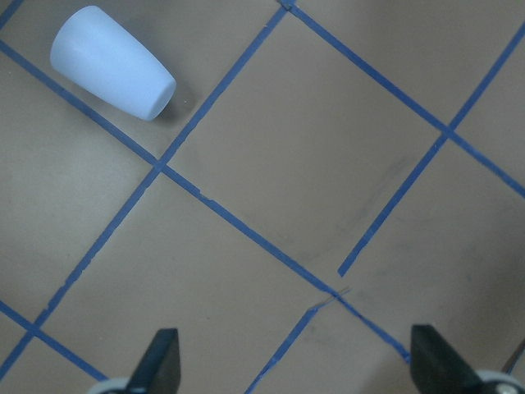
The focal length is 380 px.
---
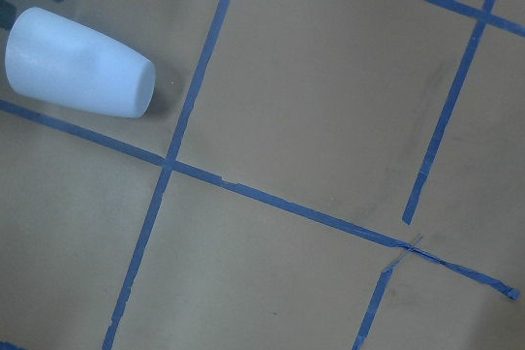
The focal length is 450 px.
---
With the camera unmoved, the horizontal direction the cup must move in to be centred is right.
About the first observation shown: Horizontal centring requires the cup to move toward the right.
